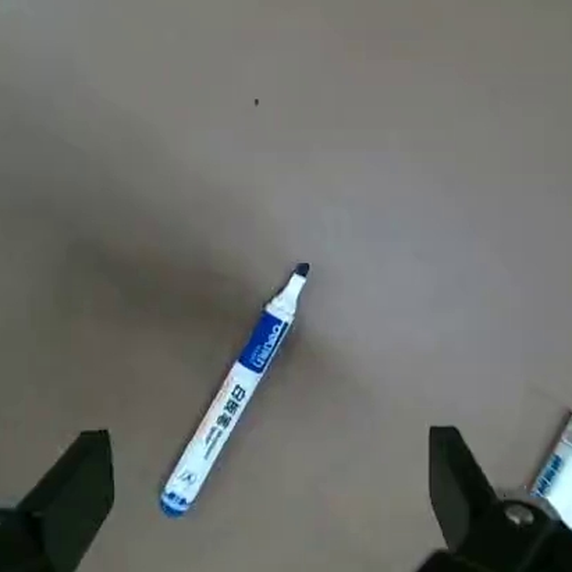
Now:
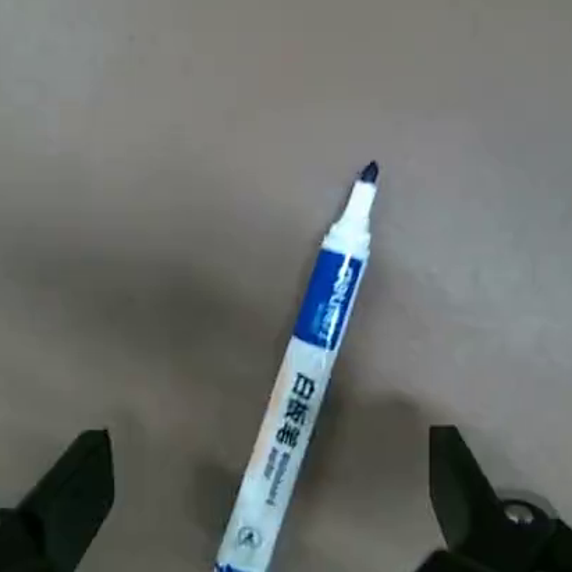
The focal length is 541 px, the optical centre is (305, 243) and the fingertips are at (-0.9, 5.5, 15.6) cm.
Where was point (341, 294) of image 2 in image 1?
[272, 341]
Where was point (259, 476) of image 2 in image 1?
[201, 442]
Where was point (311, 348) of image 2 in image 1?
[247, 371]
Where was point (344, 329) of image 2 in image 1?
[269, 361]
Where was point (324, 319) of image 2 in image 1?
[259, 355]
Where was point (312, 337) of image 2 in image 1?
[249, 364]
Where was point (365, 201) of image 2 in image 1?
[297, 286]
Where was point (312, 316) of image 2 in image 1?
[251, 352]
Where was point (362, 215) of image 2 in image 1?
[294, 295]
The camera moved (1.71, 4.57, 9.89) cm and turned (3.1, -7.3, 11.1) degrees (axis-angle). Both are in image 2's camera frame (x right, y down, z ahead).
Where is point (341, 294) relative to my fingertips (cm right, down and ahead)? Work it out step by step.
In image 1: (272, 341)
Lens distortion: small
Without the rotation = (272, 341) rotated by (-3.1, 7.3, -11.1) degrees = (363, 370)
Parallax in y = 370 - 294 = 76 px
Pixels from centre = 370 - 243 = 127 px
Depth = (focal length * move down - pixels from centre * move ahead) / parallax = (541 * 4.57 - 127 * 9.89) / 76 = (2472.37 - 1256.03) / 76 = 1216.34 / 76 = 16.0 cm
Right of the camera = (x - centre x) * depth / focal length = (341 - 305) * 16.0 / 541 = 1.1 cm
Down from the camera = (y - centre y) * depth / focal length = (294 - 243) * 16.0 / 541 = 1.5 cm
From the fingertips = (right, down, depth) - fingertips = (1.1, 1.5, 16.0) - (-0.9, 5.5, 15.6) = (2.0, -4.0, 0.4) cm
Between the fingers? no
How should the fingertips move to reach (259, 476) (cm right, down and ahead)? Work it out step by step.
In image 1: (201, 442)
Lens distortion: small
Without the rotation = (201, 442) rotated by (-3.1, 7.3, -11.1) degrees = (312, 483)
Parallax in x = 312 - 259 = 53 px
Pixels from centre = 312 - 305 = 7 px
Depth = (focal length * move right - pixels from centre * move ahead) / parallax = (541 * 1.71 - 7 * 9.89) / 53 = (925.11 - 69.23) / 53 = 855.88 / 53 = 16.1 cm
Right of the camera = (x - centre x) * depth / focal length = (259 - 305) * 16.1 / 541 = -1.4 cm
Down from the camera = (y - centre y) * depth / focal length = (476 - 243) * 16.1 / 541 = 6.9 cm
From the fingertips = (right, down, depth) - fingertips = (-1.4, 6.9, 16.1) - (-0.9, 5.5, 15.6) = (-0.5, 1.4, 0.5) cm
Between the fingers? maybe
